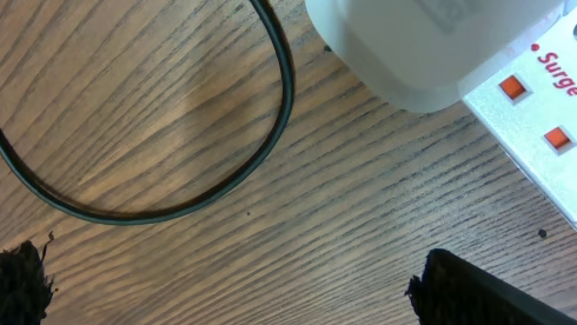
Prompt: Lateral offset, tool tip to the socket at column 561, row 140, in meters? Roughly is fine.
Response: My estimate is 0.10 meters right.

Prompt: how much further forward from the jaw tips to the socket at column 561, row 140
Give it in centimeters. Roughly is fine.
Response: About 3 centimeters, forward only.

